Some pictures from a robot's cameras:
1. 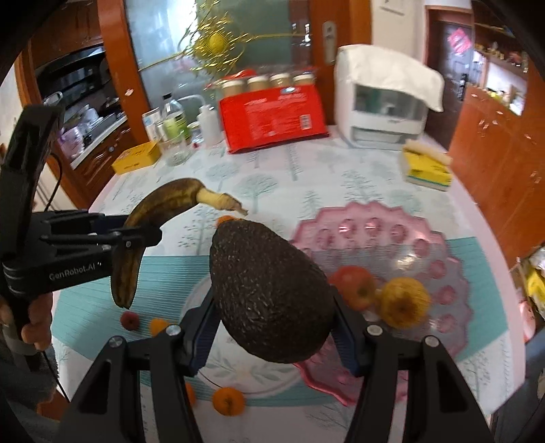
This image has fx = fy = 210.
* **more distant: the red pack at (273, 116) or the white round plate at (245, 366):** the red pack
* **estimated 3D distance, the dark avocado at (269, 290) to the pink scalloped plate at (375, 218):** 26.5 centimetres
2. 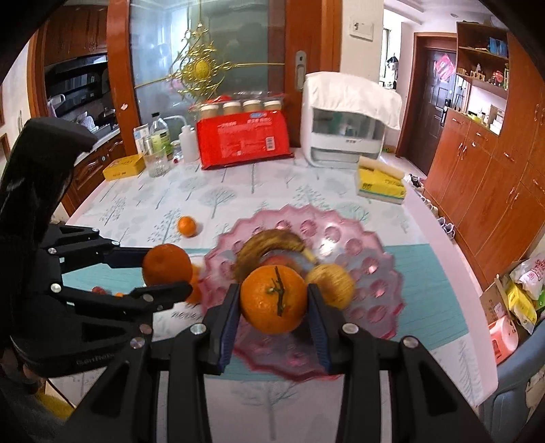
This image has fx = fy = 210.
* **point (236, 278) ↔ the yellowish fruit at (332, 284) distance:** 12.7 centimetres
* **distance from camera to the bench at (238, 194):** 50.4 centimetres
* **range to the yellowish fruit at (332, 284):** 25.4 centimetres
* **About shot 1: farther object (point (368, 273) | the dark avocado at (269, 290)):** point (368, 273)
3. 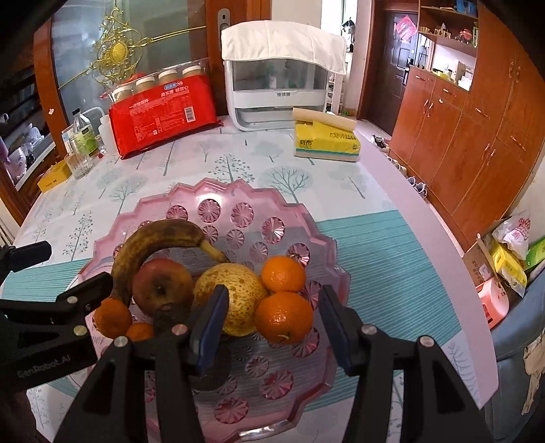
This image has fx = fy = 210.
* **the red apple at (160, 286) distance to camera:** 16.7 centimetres
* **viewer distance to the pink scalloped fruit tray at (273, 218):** 22.8 centimetres
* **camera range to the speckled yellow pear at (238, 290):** 16.1 centimetres
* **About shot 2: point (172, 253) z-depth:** 15.0 centimetres
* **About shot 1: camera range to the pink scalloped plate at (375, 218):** 28.9 centimetres
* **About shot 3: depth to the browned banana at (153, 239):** 19.7 centimetres
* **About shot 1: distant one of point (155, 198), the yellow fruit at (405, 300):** the yellow fruit at (405, 300)
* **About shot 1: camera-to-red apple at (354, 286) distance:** 22.1 centimetres
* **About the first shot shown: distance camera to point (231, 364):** 22.7 centimetres
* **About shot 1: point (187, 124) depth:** 58.7 centimetres
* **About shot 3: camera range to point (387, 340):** 6.6 centimetres
